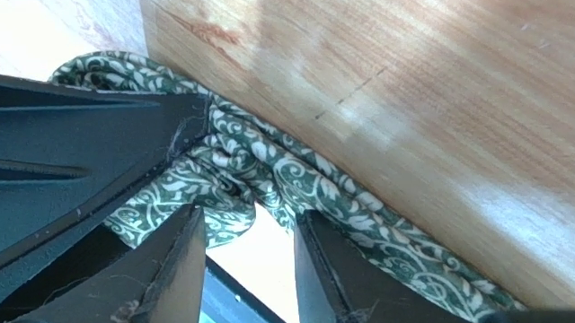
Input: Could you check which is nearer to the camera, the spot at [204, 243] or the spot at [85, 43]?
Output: the spot at [204, 243]
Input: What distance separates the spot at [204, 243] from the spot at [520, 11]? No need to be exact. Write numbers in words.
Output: nine centimetres
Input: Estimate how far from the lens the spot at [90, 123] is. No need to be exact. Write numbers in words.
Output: fifteen centimetres
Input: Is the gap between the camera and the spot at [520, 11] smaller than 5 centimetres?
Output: no
